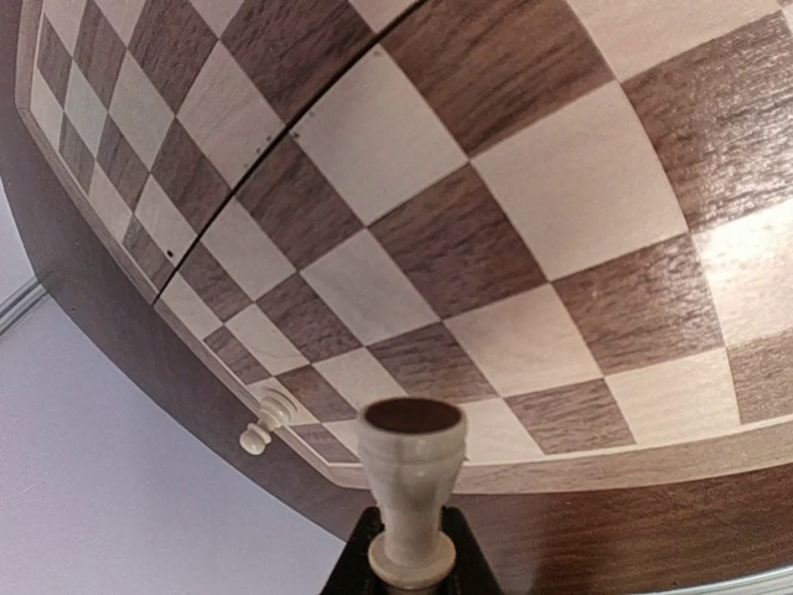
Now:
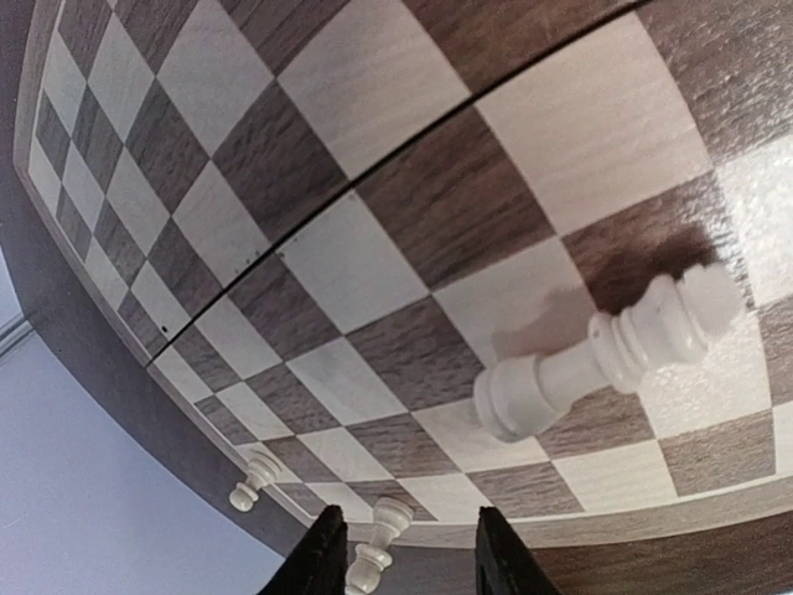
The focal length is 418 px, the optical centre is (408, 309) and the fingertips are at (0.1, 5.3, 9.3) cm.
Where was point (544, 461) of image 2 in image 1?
[596, 378]
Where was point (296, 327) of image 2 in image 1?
[312, 225]
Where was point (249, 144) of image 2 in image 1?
[262, 13]
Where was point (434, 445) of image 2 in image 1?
[468, 363]
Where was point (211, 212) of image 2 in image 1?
[218, 100]
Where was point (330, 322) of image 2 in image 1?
[350, 213]
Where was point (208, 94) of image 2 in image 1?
out of view
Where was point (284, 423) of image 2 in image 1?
[298, 350]
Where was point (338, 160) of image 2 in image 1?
[362, 13]
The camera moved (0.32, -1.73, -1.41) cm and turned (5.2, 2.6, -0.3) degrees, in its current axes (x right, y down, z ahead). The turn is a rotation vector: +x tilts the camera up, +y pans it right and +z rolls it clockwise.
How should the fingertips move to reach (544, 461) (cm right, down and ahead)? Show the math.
Match in image 1: (596, 378)
Lens distortion: too large to triangulate
Estimated depth ≈ 10.8 cm
Right of the camera ≈ 3.8 cm
Down from the camera ≈ 4.3 cm
Offset = (right, down, depth) − fingertips = (3.8, 4.3, 10.8) − (0.1, 5.3, 9.3) = (3.7, -1.0, 1.5) cm
Would the fingertips close on that exact spot? no
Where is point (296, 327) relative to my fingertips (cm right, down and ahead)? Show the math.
Match in image 1: (312, 225)
Lens distortion: small
Corrected for the turn = (312, 225) rotated by (-5.2, -2.6, 0.3) degrees = (294, 263)
Shift in y = 263 − 327 = -64 px
Pixels from centre = 263 − 309 = -46 px
Depth = (focal length × move down − pixels from centre × move ahead) / shift = (418 × (-1.73) − (-46) × (-1.41)) / (-64) = (-723.14 − 64.86) / (-64) = -788 / (-64) = 12.3 cm
Right of the camera = (x − centre x) × depth / focal length = (296 − 408) × 12.3 / 418 = -3.3 cm
Down from the camera = (y − centre y) × depth / focal length = (327 − 309) × 12.3 / 418 = 0.5 cm
Offset = (right, down, depth) − fingertips = (-3.3, 0.5, 12.3) − (0.1, 5.3, 9.3) = (-3.4, -4.8, 3.0) cm
Would the fingertips close on that exact spot? no
